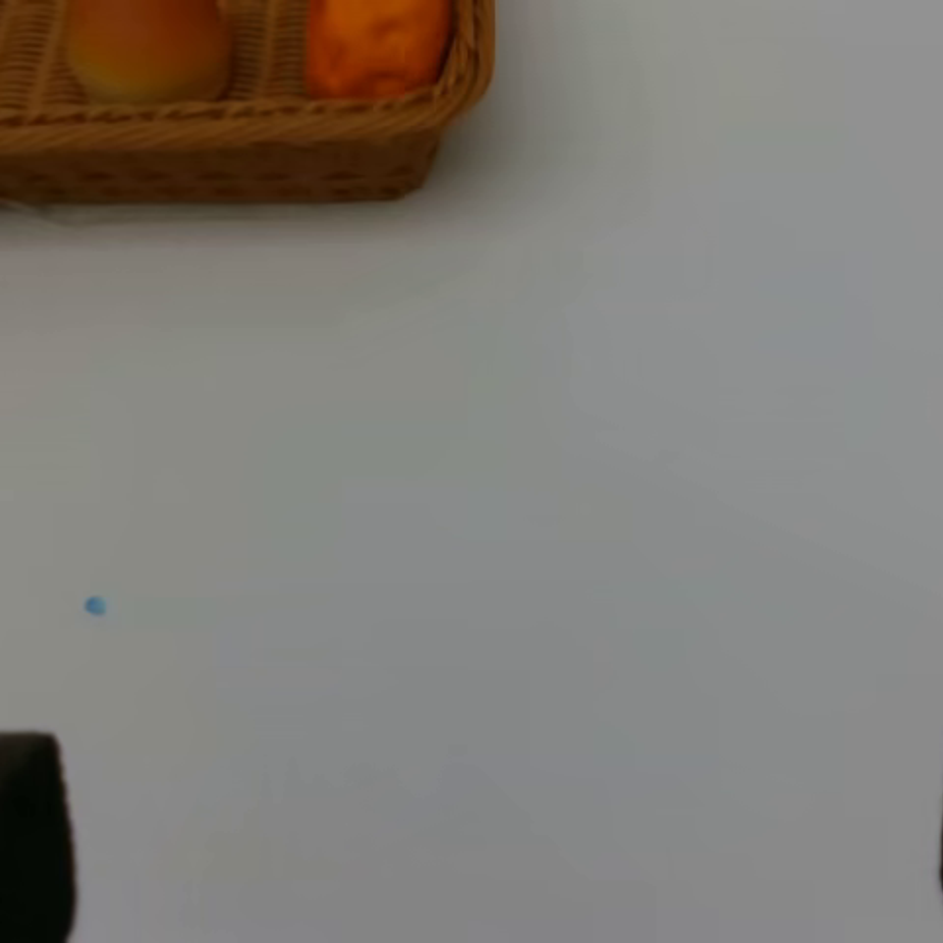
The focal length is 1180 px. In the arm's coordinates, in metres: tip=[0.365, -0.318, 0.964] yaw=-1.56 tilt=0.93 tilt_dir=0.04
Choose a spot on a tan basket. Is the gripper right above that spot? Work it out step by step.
Tan basket: pixel (136, 166)
Where the gripper would land: below the picture
Offset right in the picture ≈ -0.136 m
Offset up in the picture ≈ 0.301 m
Picture right, in the arm's axes = (cos(yaw), sin(yaw)) = (cos(-1.56), sin(-1.56)) = (0.011, -1.000)
Picture up, in the arm's axes = (-sin(yaw), cos(yaw)) = (1.000, 0.011)
Move = offset right * picture right + offset up * picture up = -0.136 * (0.011, -1.000) + 0.301 * (1.000, 0.011) = (0.300, 0.139) m
Target = tip + move = (0.365, -0.318) + (0.300, 0.139) = (0.665, -0.179) m
Length of the move = sqrt(0.300^2 + 0.139^2) = 0.331 m
Lined up (within 0.02 m)? 0.331 >= 0.02, so no
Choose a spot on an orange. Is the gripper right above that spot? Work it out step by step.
Orange: pixel (374, 44)
Where the gripper would land: below the picture
Offset right in the picture ≈ -0.042 m
Offset up in the picture ≈ 0.330 m
Picture right, in the arm's axes = (cos(yaw), sin(yaw)) = (cos(-1.56), sin(-1.56)) = (0.011, -1.000)
Picture up, in the arm's axes = (-sin(yaw), cos(yaw)) = (1.000, 0.011)
Move = offset right * picture right + offset up * picture up = -0.042 * (0.011, -1.000) + 0.330 * (1.000, 0.011) = (0.330, 0.046) m
Target = tip + move = (0.365, -0.318) + (0.330, 0.046) = (0.695, -0.272) m
Length of the move = sqrt(0.330^2 + 0.046^2) = 0.333 m
Lined up (within 0.02 m)? 0.333 >= 0.02, so no
